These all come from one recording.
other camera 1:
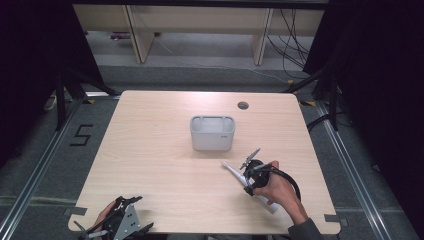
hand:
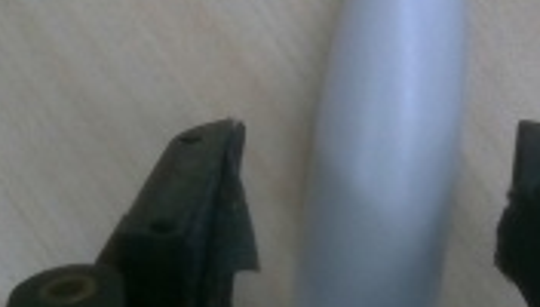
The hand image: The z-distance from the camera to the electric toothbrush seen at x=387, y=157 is 10 cm.
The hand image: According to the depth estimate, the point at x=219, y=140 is 9 cm from the camera.
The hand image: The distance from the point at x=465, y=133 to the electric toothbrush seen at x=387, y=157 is 3 cm.
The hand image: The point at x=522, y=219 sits 9 cm from the camera.
